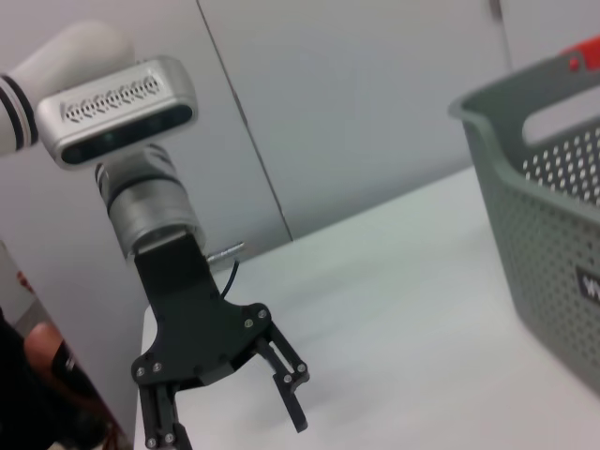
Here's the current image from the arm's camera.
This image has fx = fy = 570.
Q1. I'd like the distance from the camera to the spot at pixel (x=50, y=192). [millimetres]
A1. 767

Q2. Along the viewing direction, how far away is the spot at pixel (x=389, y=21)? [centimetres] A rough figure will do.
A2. 74

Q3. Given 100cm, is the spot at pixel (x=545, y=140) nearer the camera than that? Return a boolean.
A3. true

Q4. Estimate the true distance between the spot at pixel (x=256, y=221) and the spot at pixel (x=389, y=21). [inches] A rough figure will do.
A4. 13

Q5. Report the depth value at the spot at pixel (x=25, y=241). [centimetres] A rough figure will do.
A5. 79

